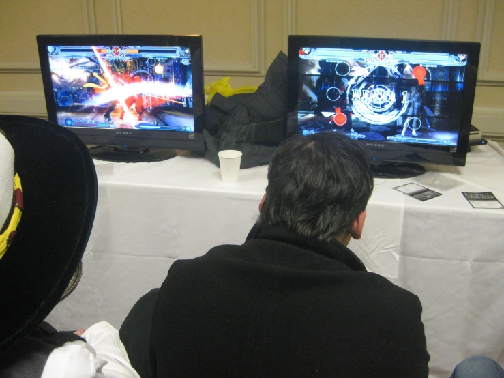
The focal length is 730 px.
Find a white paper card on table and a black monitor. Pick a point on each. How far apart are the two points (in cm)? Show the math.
White paper card on table: at (418, 192), depth ~ 209.8 cm
Black monitor: at (387, 97), depth ~ 216.4 cm
Offset in the image plane ~ 29.1 cm
Depth offset = 216.4 - 209.8 = 6.6 cm
Distance = sqrt(offset in the image plane**2 + depth offset**2) = sqrt(29.1**2 + 6.6**2) = 29.8 cm
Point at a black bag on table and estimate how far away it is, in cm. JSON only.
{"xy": [249, 119], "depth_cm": 231.6}
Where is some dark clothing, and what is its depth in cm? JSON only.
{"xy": [286, 314], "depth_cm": 142.6}
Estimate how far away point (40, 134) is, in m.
1.330
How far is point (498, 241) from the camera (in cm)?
198.9
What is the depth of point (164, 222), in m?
2.175
